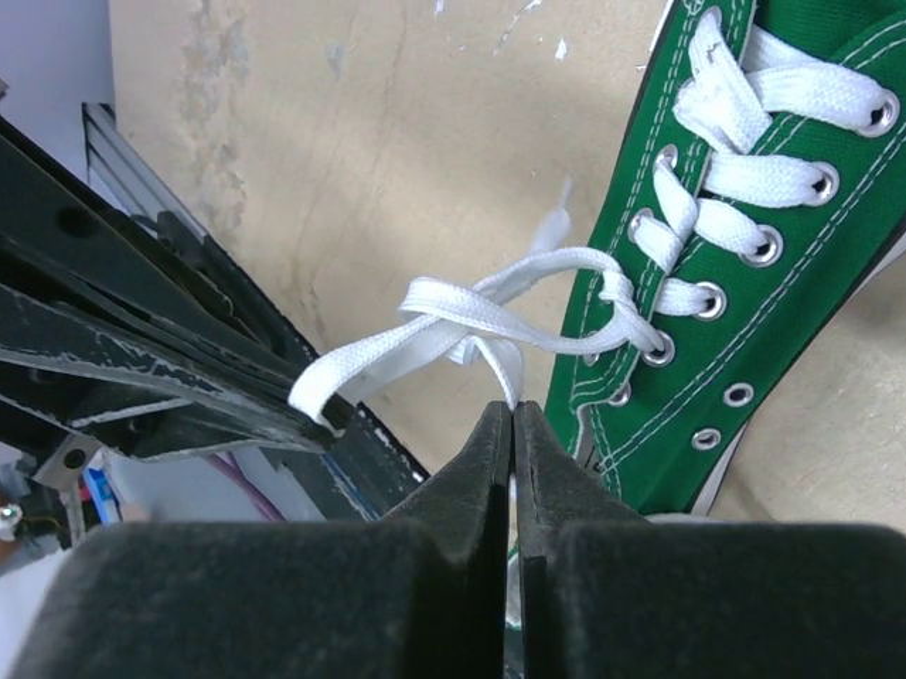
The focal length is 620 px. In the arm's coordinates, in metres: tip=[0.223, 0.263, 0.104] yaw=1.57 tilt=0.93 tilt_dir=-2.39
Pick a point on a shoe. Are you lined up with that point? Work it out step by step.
Shoe: at (831, 112)
Where the gripper would land if lowered straight down: (579, 386)
Error right in the image ≈ 0.053 m
Error up in the image ≈ 0.068 m
Image right, in the arm's axes = (cos(yaw), sin(yaw)) = (cos(1.57), sin(1.57)) = (0.001, 1.000)
Image up, in the arm's axes = (-sin(yaw), cos(yaw)) = (-1.000, 0.001)
Move = error right · image right + error up · image up = 0.053 · (0.001, 1.000) + 0.068 · (-1.000, 0.001) = (-0.068, 0.053) m
Goal = tip + move = (0.223, 0.263) + (-0.068, 0.053) = (0.155, 0.316) m
Distance to move = √((-0.068)² + 0.053²) = 0.086 m
Lined up (within 0.02 m)? 0.086 ≥ 0.02, so no
